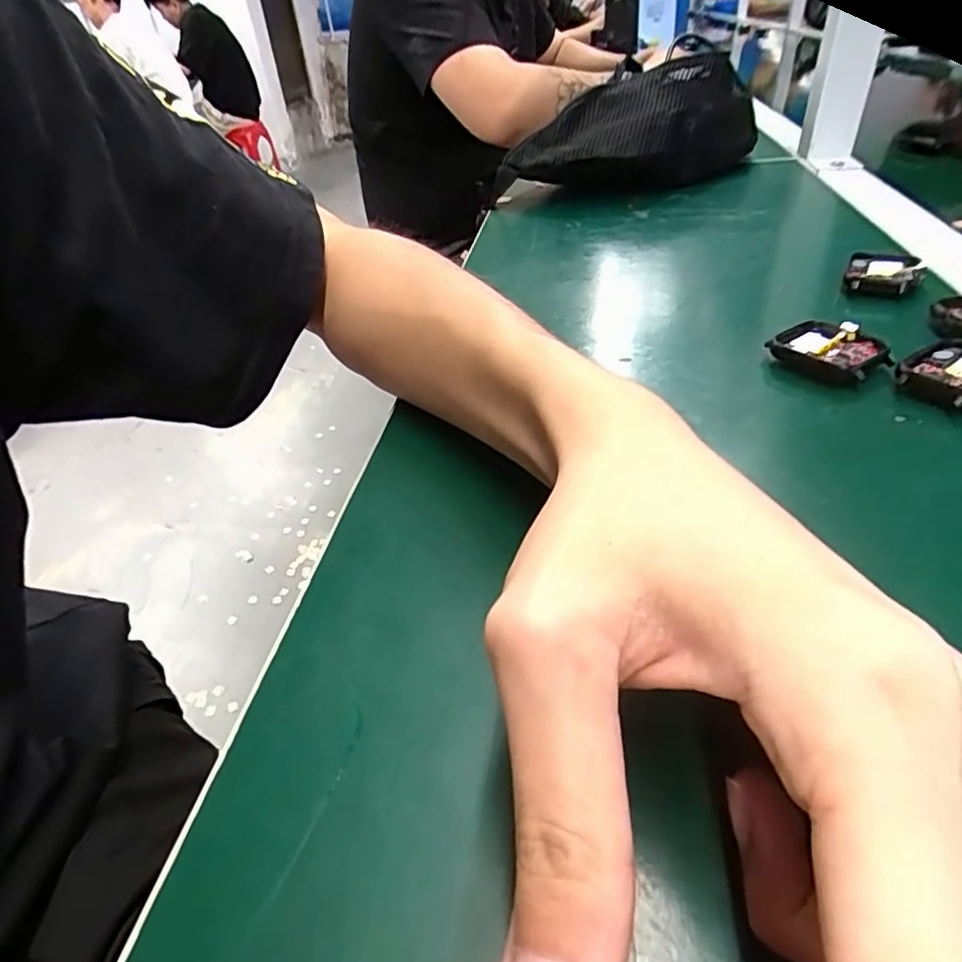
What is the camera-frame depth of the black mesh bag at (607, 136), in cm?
56.1
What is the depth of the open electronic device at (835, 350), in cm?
27.7
